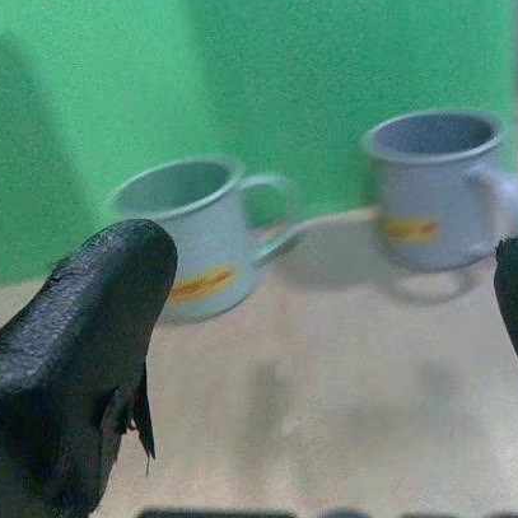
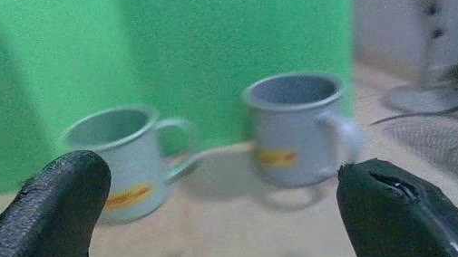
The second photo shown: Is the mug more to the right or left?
right
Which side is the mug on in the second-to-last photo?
right
